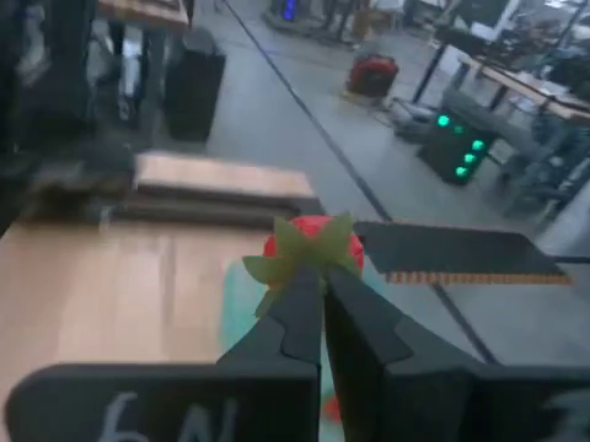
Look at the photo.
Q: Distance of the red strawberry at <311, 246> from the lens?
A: 11.8 centimeters
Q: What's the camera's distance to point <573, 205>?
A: 349.0 centimeters
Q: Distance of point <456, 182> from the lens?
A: 308.2 centimeters
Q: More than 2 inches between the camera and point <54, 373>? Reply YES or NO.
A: NO
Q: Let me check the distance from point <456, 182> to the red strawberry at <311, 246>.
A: 321.7 centimeters
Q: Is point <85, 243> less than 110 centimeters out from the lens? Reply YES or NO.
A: YES
